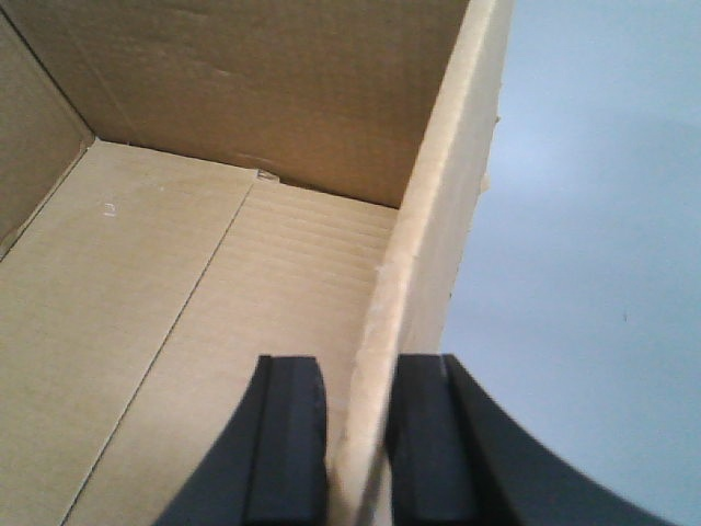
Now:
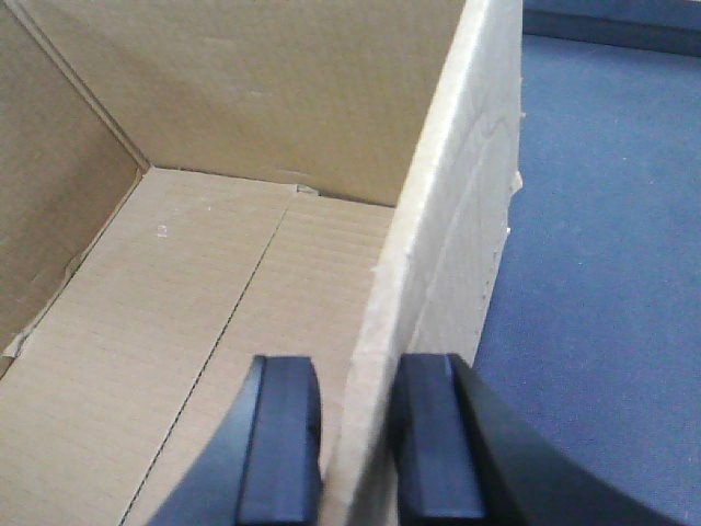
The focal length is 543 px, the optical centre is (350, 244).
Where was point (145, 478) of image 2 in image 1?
[91, 485]
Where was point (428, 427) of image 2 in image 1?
on the gripper
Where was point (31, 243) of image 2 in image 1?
out of view
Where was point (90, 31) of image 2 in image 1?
out of view
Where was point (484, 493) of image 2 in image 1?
on the gripper
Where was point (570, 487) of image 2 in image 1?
on the gripper
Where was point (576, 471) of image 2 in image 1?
on the gripper
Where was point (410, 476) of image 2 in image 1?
on the gripper
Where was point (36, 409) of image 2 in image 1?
out of view
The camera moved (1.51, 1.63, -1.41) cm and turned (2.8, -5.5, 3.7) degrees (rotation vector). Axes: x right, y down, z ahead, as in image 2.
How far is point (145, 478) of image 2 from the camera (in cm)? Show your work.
Same point in image 1: (91, 485)
Lens distortion: small
Without the rotation = (91, 485) rotated by (-2.8, 5.5, -3.7) degrees = (164, 522)
Shift in y = 522 - 478 = 44 px
Pixels from centre = 522 - 244 = 278 px
Depth = (focal length * move down - pixels from centre * move ahead) / shift = (543 * 1.63 - 278 * (-1.41)) / 44 = (885.09 - (-391.98)) / 44 = 1277.07 / 44 = 29.0 cm
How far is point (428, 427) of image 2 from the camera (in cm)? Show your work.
Same point in image 1: it moves with the camera, so can't triangulate
Depth by eye ≈ 8.6 cm
